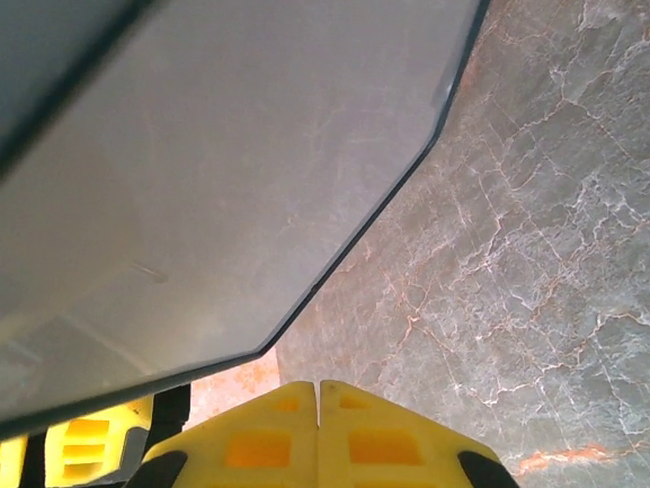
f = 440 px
1. The spot at pixel (331, 326) nearer to the lens than the spot at pixel (508, 362)? Return a boolean.
false
2. Measure how far the spot at pixel (6, 471) and the spot at pixel (465, 118) are from each other. Give it in cm. Use a full sentence.
The spot at pixel (465, 118) lies at a distance from the spot at pixel (6, 471) of about 21.7 cm.
3. Distance of the spot at pixel (377, 316) from the lens, in cm? Use a full sentence.
The spot at pixel (377, 316) appears at a camera distance of 32.5 cm.
